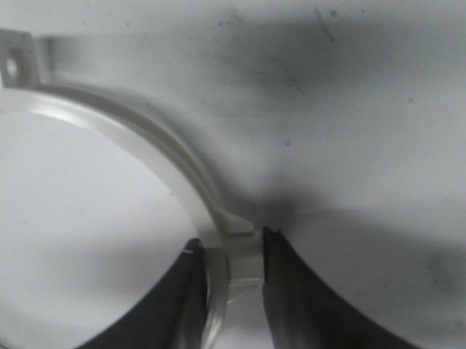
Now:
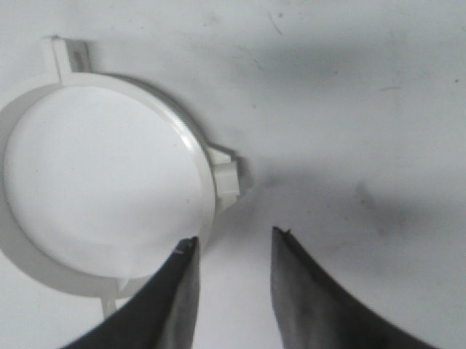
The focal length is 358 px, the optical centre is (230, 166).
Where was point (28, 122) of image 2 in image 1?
out of view
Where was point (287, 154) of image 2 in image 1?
[333, 212]
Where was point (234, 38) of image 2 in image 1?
[263, 45]
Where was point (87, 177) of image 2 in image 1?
[43, 234]
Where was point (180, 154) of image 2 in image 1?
[179, 207]
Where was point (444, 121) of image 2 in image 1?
out of view
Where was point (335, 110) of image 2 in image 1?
[406, 154]
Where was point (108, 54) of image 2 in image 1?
[76, 61]
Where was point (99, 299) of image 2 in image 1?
out of view
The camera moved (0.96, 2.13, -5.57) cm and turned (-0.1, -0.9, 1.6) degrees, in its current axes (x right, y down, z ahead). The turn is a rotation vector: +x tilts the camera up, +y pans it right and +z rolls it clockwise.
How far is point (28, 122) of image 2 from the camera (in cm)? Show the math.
Match in image 1: out of view, so can't triangulate
Estimated depth ≈ 18.5 cm
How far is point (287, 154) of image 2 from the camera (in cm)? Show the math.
Match in image 1: (333, 212)
Lens distortion: small
Without the rotation = (333, 212) rotated by (0.1, 0.9, -1.6) degrees = (340, 209)
Parallax in y = 209 - 154 = 55 px
Pixels from centre = 209 - 166 = 43 px
Depth = (focal length * move down - pixels from centre * move ahead) / parallax = (358 * 2.13 - 43 * (-5.57)) / 55 = (762.54 - (-239.51)) / 55 = 1002.05 / 55 = 18.2 cm
